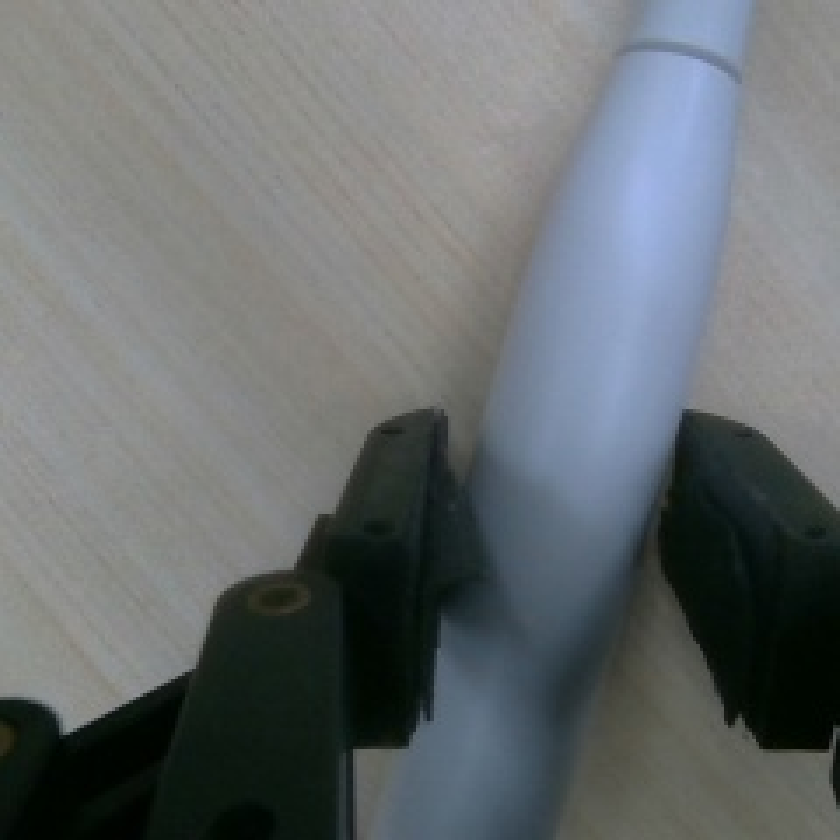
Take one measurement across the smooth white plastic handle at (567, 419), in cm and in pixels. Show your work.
Physical size ≈ 2.1 cm
Opposite edges: (493, 400), (669, 446)
Size in pixels = √((669 - 493)² + (446 - 400)²) = 182 px
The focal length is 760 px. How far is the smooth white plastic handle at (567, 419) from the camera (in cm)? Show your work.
Depth = focal length × physical size / size in pixels = 760 × 2.1 / 182 = 8.8 cm
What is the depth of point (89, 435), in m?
0.120
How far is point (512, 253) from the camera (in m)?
0.115
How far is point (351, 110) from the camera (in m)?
0.113
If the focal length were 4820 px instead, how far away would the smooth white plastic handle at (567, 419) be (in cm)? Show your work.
Depth = focal length × physical size / size in pixels = 4820 × 2.1 / 182 = 55.6 cm
